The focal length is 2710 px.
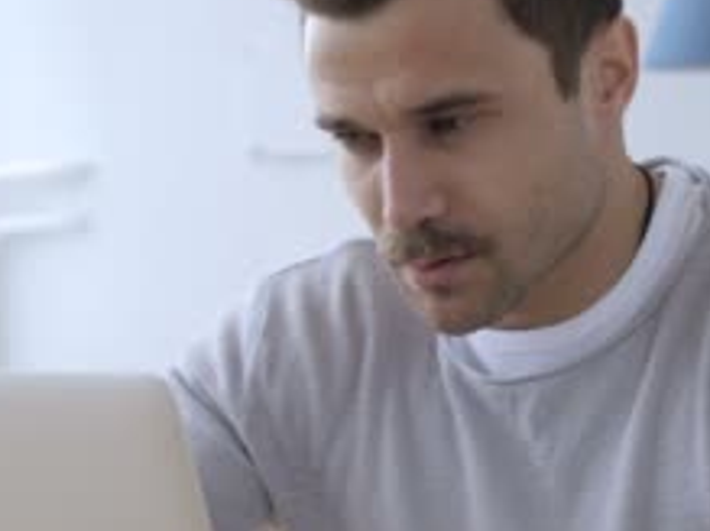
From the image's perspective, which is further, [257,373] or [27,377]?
[257,373]

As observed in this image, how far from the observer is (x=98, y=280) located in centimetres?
462

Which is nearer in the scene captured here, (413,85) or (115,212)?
(413,85)

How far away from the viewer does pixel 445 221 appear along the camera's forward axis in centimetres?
168

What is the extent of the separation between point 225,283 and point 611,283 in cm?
269

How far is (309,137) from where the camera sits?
14.3 feet

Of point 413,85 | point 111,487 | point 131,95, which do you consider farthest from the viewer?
point 131,95

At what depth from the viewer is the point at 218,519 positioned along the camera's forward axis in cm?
190

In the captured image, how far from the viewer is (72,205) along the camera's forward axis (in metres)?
4.65

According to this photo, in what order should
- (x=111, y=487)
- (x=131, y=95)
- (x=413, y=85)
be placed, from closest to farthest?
1. (x=111, y=487)
2. (x=413, y=85)
3. (x=131, y=95)

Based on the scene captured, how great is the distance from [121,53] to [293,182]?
415mm

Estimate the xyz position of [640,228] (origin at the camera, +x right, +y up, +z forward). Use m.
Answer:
(0.19, 0.02, 1.81)

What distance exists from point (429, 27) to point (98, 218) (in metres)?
2.99

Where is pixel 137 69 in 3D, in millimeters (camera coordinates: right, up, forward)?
(-364, 329, 4546)

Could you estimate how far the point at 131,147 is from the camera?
4559 millimetres

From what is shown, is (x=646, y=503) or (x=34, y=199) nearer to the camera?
(x=646, y=503)

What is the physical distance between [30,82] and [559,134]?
304cm

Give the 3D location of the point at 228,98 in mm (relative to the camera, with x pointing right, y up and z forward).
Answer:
(-207, 274, 4448)

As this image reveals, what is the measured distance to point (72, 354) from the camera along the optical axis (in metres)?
4.65

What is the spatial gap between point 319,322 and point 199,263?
2.61 m

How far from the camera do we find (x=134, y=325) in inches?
180

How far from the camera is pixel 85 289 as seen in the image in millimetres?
4627

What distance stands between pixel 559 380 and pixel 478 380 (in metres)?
0.06
